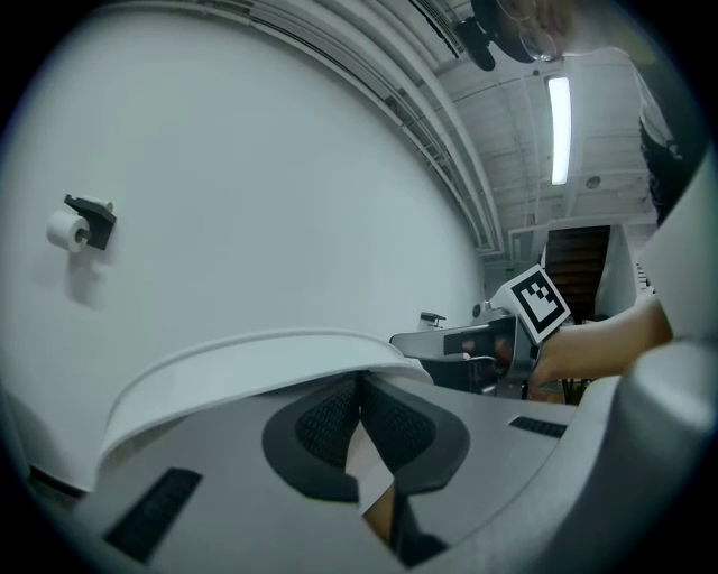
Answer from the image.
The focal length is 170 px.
> Identify whichever of pixel (244, 168) and pixel (421, 137) lies farther from the camera.
The farther one is pixel (421, 137).
> I'd like the distance from the camera to pixel (397, 317). [cm]
The depth is 99 centimeters.
> Pixel (349, 178) or pixel (424, 181): which one is farther away from the camera?
Pixel (424, 181) is the farther one.
> What distance separates pixel (320, 265) from the camera? [cm]
65 centimeters, roughly.
